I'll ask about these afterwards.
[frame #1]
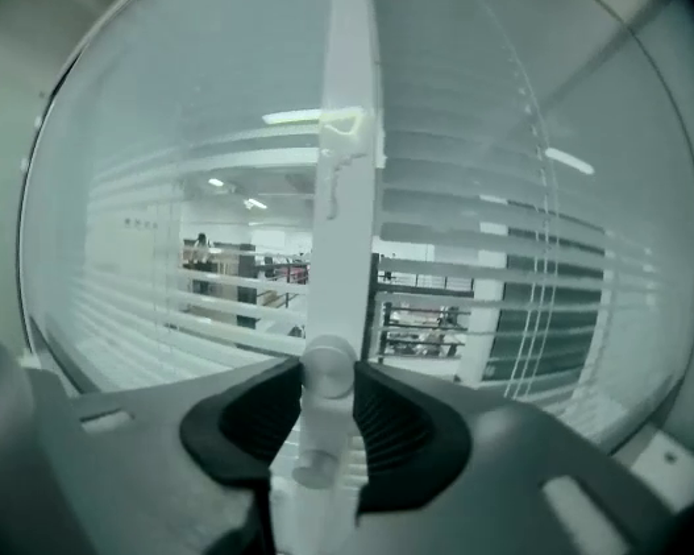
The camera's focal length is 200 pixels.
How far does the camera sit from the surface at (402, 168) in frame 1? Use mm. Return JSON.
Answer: {"estimate_mm": 131}
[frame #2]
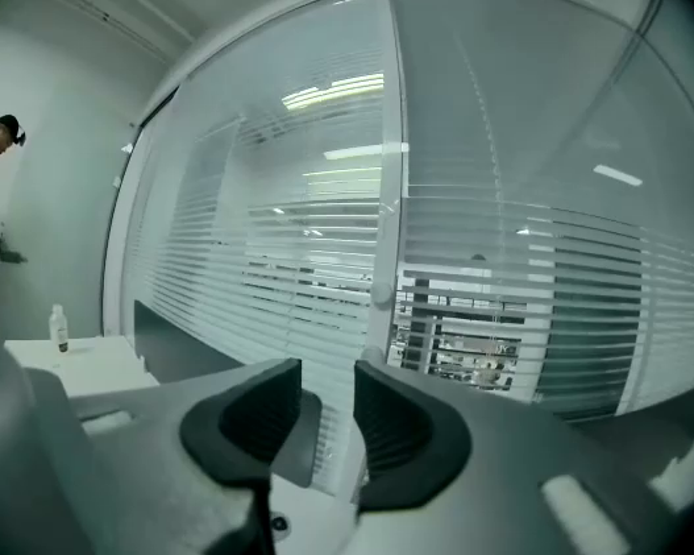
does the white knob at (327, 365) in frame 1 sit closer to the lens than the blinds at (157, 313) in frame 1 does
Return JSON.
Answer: {"estimate": true}
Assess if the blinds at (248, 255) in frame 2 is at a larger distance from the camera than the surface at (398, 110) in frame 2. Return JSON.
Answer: {"estimate": true}
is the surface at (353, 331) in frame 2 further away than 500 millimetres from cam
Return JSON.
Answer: {"estimate": false}
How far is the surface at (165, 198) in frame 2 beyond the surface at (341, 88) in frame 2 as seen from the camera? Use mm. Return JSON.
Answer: {"estimate_mm": 195}
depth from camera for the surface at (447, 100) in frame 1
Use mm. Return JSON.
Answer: {"estimate_mm": 121}
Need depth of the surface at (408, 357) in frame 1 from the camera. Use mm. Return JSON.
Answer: {"estimate_mm": 145}
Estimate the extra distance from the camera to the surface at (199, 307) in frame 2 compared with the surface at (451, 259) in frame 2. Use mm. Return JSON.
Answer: {"estimate_mm": 171}
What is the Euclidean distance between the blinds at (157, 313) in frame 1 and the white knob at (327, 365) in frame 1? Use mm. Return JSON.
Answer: {"estimate_mm": 203}
